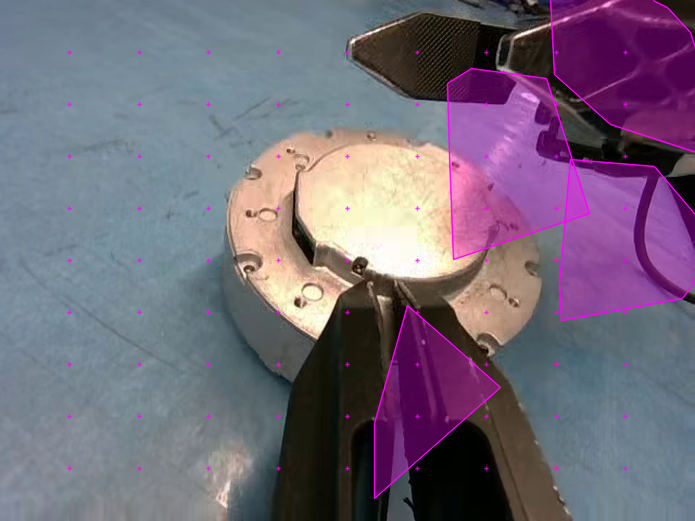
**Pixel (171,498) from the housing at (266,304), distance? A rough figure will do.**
approximately 2 in

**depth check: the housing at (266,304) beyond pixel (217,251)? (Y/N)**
N

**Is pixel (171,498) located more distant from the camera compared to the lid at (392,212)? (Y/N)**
N

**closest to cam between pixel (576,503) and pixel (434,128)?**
pixel (576,503)

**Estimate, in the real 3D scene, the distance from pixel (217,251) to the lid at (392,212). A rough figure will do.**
approximately 3 in

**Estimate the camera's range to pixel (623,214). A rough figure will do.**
approximately 11 in

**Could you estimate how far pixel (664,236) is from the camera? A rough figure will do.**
approximately 11 in

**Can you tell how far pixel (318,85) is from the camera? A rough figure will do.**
approximately 12 in

